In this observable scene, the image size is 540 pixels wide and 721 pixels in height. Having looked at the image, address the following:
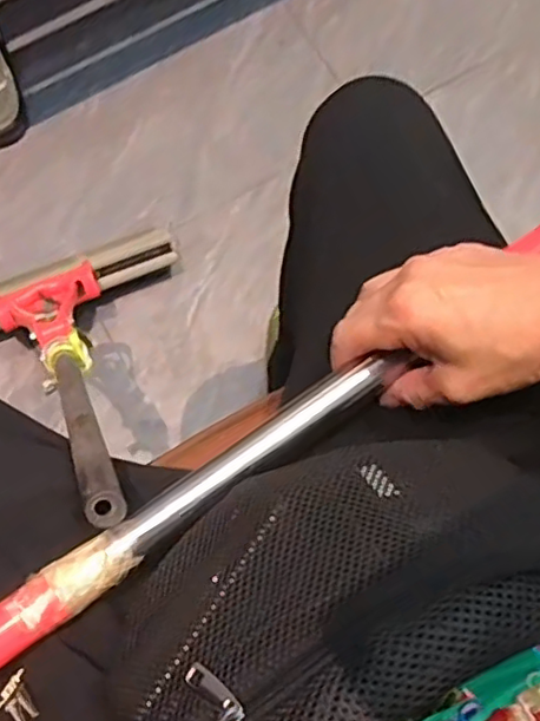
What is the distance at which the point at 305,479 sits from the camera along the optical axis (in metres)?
0.343

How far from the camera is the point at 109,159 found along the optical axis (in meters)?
1.130

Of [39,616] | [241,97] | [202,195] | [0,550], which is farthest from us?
[241,97]

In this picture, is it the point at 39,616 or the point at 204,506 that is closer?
the point at 39,616

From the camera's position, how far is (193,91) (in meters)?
1.219

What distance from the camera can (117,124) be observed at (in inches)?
45.61

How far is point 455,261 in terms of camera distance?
1.278 feet

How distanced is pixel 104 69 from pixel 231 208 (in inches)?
13.13

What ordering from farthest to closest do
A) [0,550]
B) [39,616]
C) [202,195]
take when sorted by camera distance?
[202,195]
[0,550]
[39,616]

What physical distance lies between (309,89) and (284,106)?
0.150 feet

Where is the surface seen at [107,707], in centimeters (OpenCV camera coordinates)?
(-8.6, 18.4, 33.6)

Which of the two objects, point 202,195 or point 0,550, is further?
point 202,195

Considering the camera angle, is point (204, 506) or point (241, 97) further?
point (241, 97)

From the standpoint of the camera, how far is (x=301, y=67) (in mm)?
1262

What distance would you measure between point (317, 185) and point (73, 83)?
739 millimetres

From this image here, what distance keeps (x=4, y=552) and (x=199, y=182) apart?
84.2 centimetres

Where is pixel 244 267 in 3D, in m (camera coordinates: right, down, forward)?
(-0.045, -0.128, 1.108)

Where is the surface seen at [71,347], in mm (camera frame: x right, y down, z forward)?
(-184, -8, 638)

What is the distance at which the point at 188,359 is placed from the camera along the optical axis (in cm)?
102.3

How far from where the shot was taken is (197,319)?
1.056 m

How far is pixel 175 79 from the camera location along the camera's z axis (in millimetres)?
1218

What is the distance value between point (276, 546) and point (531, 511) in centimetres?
11.9

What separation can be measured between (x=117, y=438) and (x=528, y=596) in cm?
73.7
